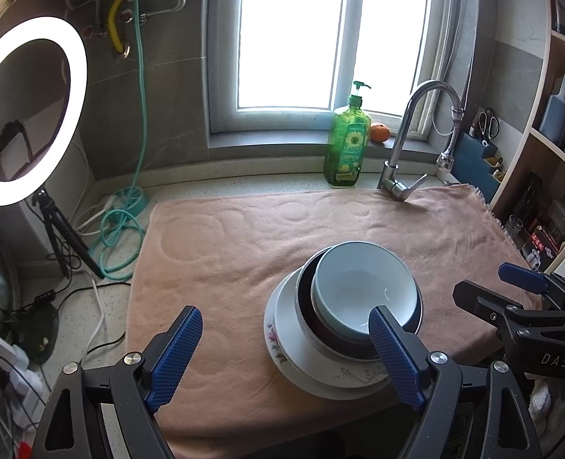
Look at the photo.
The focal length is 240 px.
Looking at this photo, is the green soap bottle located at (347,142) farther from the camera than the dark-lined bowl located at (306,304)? Yes
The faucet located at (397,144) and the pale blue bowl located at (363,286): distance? 388 millimetres
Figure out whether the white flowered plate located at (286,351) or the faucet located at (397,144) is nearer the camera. The white flowered plate
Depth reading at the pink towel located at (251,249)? 381 millimetres
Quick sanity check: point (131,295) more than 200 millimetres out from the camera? Yes
